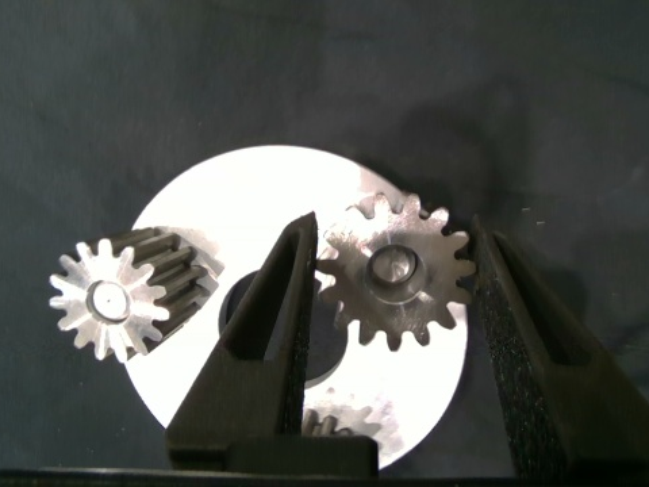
How far into the scene is the small gear at <395, 275>, counting from the camera?
=> about 11.5 centimetres
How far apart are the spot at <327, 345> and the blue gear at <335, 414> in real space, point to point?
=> not in frame
Judging from the image, how far is the spot at <169, 234> from the spot at <83, 137>?
=> about 5.7 centimetres
Estimate the camera's range to the spot at <43, 163>.
=> about 18.2 centimetres
Find the round plate and give the pixel.
=> <215, 222>
